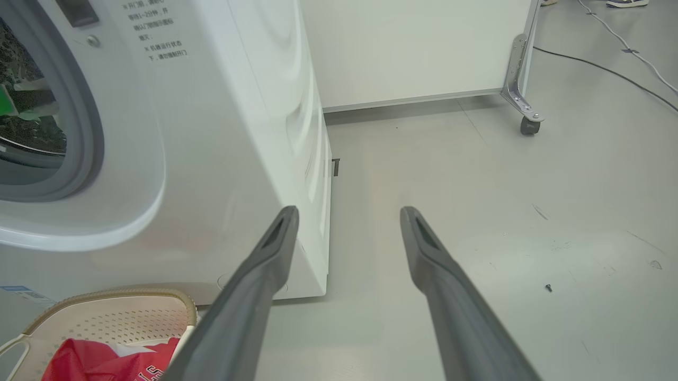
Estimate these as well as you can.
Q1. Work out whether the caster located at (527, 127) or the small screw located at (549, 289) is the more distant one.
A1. the caster

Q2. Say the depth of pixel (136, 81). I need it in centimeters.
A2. 20.1 centimetres

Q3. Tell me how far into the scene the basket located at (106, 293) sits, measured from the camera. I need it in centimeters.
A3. 37.2 centimetres

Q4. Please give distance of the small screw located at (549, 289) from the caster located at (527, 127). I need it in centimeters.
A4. 48.1 centimetres

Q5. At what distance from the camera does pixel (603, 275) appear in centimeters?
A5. 42.5 centimetres

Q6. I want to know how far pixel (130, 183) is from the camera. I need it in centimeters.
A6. 27.8 centimetres

